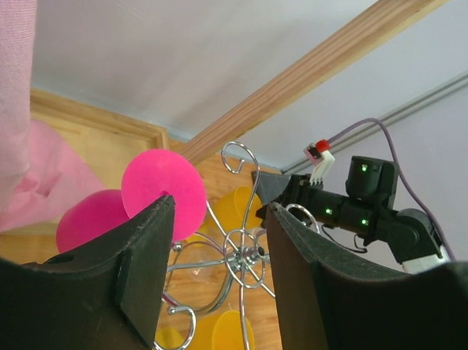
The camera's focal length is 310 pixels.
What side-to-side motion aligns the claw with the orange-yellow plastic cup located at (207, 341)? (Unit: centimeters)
That's 1.6 centimeters to the left.

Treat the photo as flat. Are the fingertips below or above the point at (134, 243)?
In the photo, the fingertips are above the point at (134, 243).

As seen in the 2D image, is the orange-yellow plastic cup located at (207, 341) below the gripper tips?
Yes.

